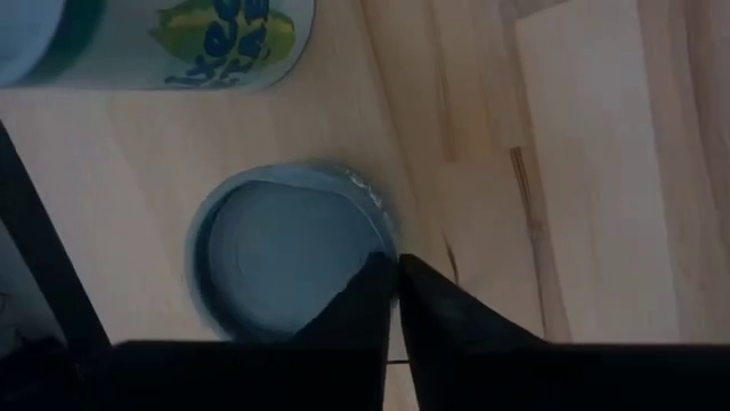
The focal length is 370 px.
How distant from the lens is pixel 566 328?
0.594 ft

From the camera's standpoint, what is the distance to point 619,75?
145 millimetres

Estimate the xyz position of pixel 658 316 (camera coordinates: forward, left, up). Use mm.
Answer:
(167, -133, -49)

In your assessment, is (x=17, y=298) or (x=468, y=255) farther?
(x=17, y=298)

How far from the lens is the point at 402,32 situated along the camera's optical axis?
0.537 ft

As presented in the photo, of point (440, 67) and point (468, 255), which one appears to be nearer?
point (440, 67)

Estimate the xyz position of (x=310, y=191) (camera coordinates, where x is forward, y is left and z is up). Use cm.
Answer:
(12.1, 1.9, 0.6)

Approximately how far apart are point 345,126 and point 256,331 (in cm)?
8.1

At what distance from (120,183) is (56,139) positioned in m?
0.041

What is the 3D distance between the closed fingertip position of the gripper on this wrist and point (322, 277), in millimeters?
30

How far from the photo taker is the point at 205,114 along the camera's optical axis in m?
0.151

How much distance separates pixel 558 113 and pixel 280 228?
0.406 ft

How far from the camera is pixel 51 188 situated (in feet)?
0.626

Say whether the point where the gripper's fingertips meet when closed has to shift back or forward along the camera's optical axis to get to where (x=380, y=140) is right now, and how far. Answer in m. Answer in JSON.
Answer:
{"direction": "forward", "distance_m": 0.025}

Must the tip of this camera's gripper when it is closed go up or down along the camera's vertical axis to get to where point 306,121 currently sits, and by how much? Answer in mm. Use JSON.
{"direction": "up", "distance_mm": 52}

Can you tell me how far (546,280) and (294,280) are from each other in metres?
0.122

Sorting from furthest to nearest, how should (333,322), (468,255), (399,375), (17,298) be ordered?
(17,298)
(399,375)
(468,255)
(333,322)

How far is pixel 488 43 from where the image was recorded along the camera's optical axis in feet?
0.510

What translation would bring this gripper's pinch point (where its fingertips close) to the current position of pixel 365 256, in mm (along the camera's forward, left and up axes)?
(9, 11, 4)

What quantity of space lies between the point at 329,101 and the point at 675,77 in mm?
133

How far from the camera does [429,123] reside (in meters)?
0.172

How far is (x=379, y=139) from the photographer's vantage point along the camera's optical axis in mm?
134

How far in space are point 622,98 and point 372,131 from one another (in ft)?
0.338

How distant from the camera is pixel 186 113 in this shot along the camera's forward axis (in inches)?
6.06

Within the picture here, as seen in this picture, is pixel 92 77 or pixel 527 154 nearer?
pixel 92 77

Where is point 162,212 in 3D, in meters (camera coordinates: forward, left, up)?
(0.174, 0.097, -0.002)

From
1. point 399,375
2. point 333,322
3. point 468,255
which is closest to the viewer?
point 333,322
